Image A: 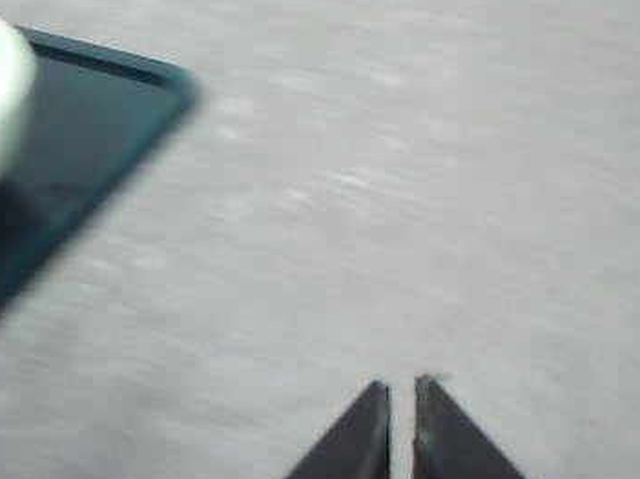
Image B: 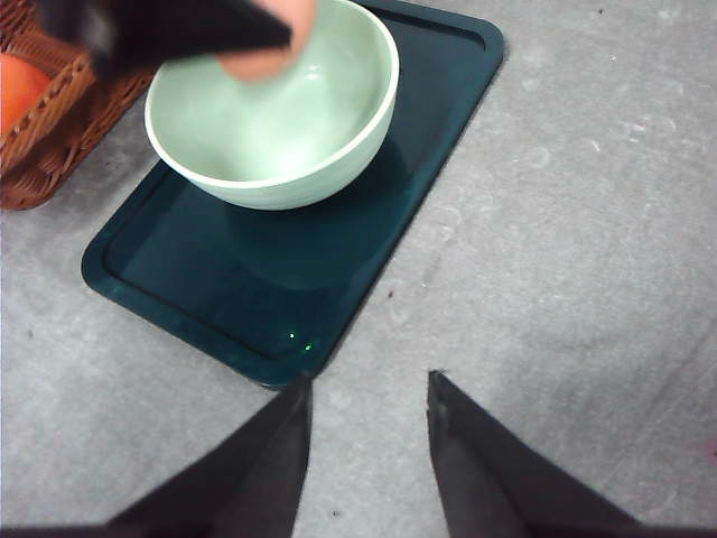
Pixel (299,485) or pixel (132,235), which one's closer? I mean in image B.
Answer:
pixel (299,485)
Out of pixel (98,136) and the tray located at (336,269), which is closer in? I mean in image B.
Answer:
the tray located at (336,269)
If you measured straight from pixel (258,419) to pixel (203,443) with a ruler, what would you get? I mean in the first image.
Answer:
~1.9 cm
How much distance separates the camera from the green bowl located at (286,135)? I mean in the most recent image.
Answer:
~31.1 cm
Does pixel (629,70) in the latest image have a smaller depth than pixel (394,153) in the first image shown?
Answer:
yep
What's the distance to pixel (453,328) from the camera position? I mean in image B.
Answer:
~25.2 cm
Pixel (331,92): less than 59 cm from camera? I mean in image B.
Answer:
yep
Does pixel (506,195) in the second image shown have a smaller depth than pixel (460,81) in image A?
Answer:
yep
